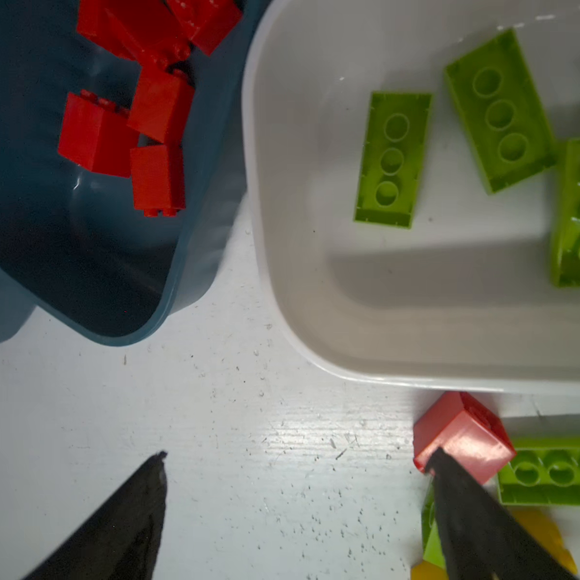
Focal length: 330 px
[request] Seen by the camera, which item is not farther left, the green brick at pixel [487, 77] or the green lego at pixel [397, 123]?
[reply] the green brick
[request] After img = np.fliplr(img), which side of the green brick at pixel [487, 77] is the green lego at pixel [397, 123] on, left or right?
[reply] right
